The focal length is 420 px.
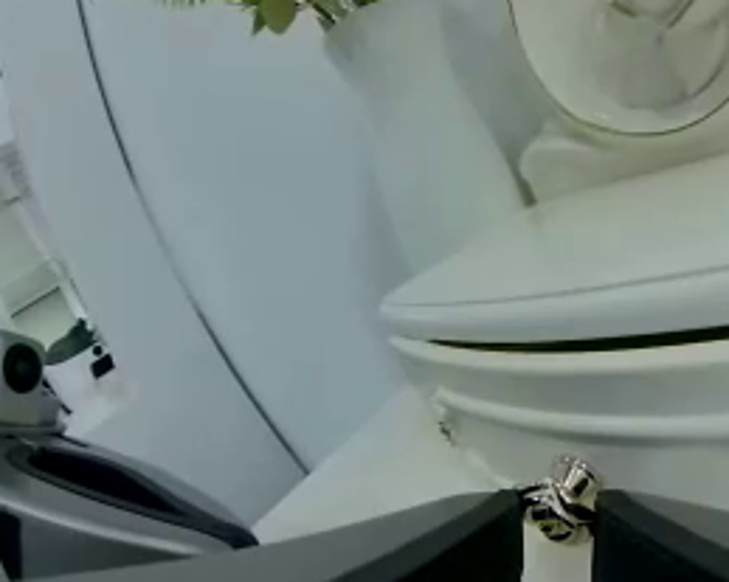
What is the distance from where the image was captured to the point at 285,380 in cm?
98.3

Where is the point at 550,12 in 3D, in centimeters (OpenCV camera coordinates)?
(7.9, -14.0, 17.4)

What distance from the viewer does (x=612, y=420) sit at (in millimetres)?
94

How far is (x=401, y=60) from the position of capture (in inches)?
9.23

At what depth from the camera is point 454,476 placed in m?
0.202

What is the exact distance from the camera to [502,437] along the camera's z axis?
0.128 meters

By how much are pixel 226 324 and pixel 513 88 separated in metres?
0.979

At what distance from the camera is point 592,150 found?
0.188 meters

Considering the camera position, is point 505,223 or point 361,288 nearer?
point 505,223

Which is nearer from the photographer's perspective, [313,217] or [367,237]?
[367,237]

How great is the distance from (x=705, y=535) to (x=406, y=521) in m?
0.065

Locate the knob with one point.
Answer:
(567, 496)

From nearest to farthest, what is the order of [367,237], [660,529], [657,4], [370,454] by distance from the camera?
[660,529]
[657,4]
[370,454]
[367,237]

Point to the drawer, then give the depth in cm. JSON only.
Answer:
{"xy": [716, 383], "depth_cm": 7.2}

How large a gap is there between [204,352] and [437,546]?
4.100 ft

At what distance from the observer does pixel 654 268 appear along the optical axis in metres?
0.076

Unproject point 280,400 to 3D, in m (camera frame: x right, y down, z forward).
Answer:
(-0.212, 0.262, 1.098)

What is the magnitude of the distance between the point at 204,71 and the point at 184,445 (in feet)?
3.098

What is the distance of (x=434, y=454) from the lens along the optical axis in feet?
0.753
